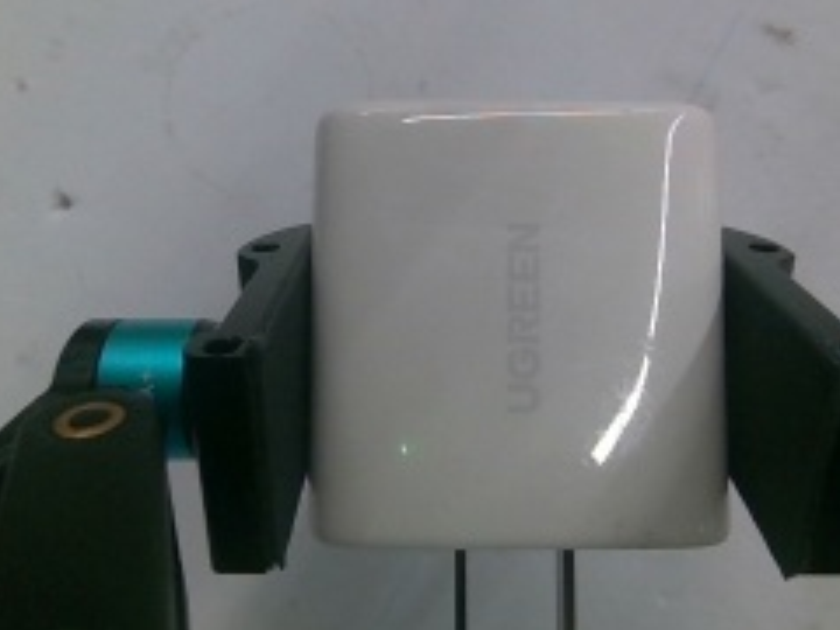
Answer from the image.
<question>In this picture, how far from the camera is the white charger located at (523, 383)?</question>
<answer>approx. 9.2 centimeters</answer>
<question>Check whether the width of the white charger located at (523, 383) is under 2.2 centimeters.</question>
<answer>no</answer>
